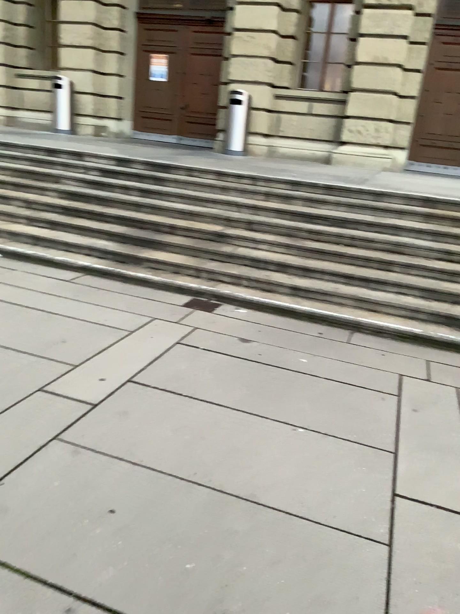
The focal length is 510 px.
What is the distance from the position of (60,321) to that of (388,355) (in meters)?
2.73

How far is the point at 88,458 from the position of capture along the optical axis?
98.3 inches

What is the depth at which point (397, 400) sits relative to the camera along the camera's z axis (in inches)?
136

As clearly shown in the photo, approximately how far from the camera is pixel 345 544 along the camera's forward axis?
2117mm

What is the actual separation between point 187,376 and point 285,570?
1.68 meters

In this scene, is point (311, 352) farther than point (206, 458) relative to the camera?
Yes

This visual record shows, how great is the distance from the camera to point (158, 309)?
4684 mm

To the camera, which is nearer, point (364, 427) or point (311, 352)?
point (364, 427)

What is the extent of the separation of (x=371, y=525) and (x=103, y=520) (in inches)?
45.7

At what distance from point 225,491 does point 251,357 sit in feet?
5.27

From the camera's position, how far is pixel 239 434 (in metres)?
2.86

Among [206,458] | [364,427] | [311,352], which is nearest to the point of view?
[206,458]

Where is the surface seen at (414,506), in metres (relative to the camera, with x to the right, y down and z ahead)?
(0.87, 0.97, 2.39)

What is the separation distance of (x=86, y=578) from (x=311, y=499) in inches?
41.6

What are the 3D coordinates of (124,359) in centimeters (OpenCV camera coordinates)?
(-74, 42, 361)

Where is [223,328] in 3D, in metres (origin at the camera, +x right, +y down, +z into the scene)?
(-0.05, 0.25, 4.41)

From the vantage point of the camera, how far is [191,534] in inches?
82.1

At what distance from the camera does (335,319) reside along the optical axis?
4836mm

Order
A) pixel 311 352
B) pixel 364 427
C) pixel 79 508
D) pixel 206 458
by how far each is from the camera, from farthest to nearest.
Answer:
pixel 311 352
pixel 364 427
pixel 206 458
pixel 79 508

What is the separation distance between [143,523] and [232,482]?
1.62ft

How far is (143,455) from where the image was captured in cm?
257

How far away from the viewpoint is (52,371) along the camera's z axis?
3.31 m
